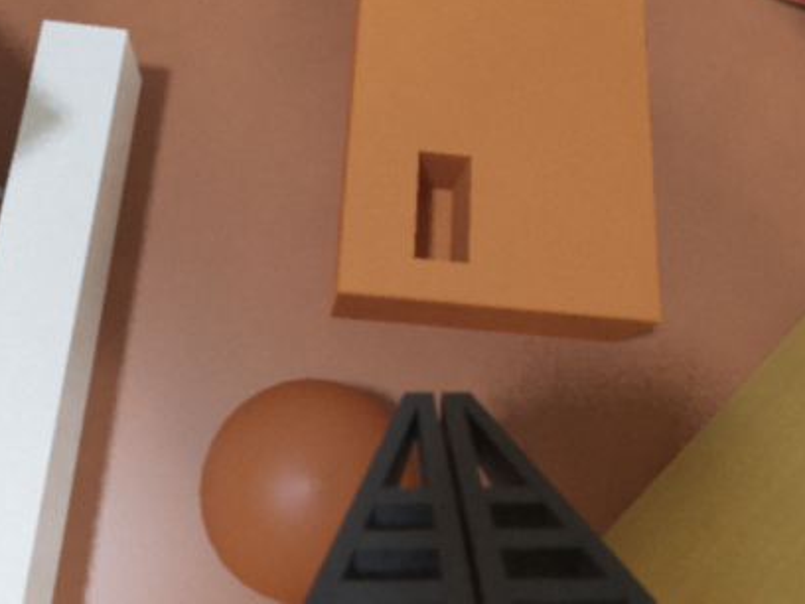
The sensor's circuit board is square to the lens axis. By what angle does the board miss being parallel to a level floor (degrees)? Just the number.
17
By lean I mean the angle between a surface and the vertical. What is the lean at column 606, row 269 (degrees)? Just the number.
90
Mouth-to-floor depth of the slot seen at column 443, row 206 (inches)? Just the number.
0.8
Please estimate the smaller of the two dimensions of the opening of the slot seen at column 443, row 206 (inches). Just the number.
0.5
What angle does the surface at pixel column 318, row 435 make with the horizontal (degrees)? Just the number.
23
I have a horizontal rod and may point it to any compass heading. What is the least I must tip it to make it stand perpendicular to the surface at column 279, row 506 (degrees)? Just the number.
69
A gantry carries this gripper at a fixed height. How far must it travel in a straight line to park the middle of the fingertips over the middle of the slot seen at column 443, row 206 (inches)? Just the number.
2.1
